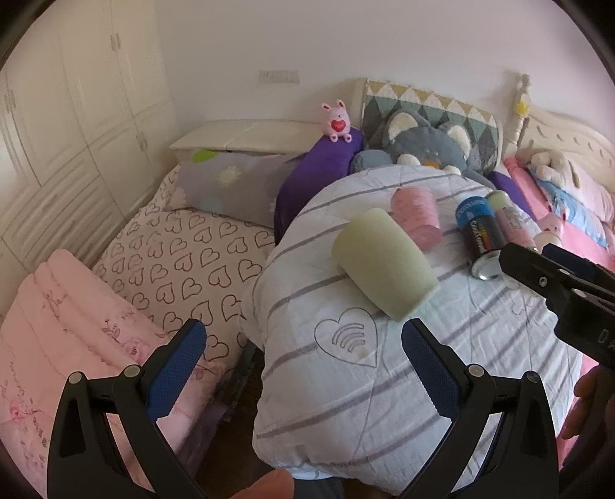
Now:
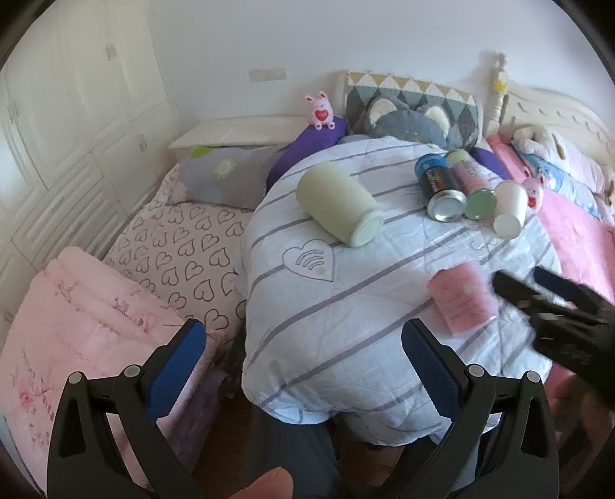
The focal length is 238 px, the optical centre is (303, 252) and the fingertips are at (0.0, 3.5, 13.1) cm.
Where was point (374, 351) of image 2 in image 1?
[418, 444]
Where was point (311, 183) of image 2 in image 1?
[356, 239]
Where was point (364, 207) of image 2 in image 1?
[424, 284]
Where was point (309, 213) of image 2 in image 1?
[346, 270]
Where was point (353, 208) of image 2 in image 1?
[410, 282]
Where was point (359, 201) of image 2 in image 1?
[418, 274]
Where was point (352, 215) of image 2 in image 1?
[408, 291]
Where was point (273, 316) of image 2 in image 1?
[304, 404]
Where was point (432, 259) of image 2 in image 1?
[477, 331]
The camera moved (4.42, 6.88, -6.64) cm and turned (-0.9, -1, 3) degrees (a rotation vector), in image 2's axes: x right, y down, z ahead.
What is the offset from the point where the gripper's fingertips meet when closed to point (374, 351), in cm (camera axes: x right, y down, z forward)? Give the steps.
Match in image 1: (418, 444)
Lens distortion: too large to triangulate
Depth by eye ≈ 21.0 cm
Right of the camera ≈ 7.0 cm
Down from the camera ≈ 9.7 cm
Offset = (right, down, depth) − fingertips = (7.0, 9.7, 21.0) − (0.0, 3.5, 13.1) = (7.0, 6.2, 7.9) cm
Is that point where the fingertips would close? no
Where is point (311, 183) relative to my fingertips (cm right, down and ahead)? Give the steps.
Match in image 1: (356, 239)
Lens distortion: small
Without the rotation = (356, 239) rotated by (0.9, 1, -3) degrees = (360, 232)
Disparity in x = 360 − 311 = 49 px
Pixels from centre = 360 − 303 = 57 px
Depth = (focal length × move right − pixels from centre × move ahead) / disparity = (238 × 4.42 − 57 × (-6.64)) / 49 = (1051.96 − (-378.48)) / 49 = 1430.44 / 49 = 29.2 cm
Right of the camera ≈ 1.0 cm
Down from the camera ≈ -8.8 cm
Offset = (right, down, depth) − fingertips = (1.0, -8.8, 29.2) − (0.0, 3.5, 13.1) = (1.0, -12.3, 16.1) cm
Is that point where the fingertips would close? no
